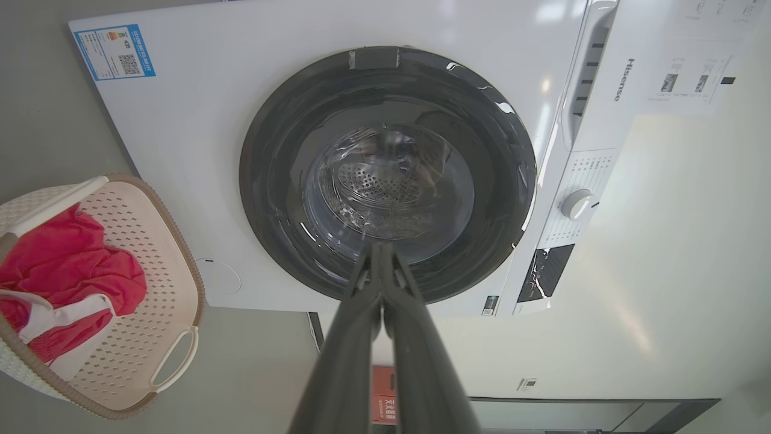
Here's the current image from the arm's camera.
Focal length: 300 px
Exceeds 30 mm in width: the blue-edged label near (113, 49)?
yes
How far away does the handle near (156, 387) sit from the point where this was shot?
Its depth is about 438 mm.
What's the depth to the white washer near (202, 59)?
The camera is 452 mm from the white washer near (202, 59).
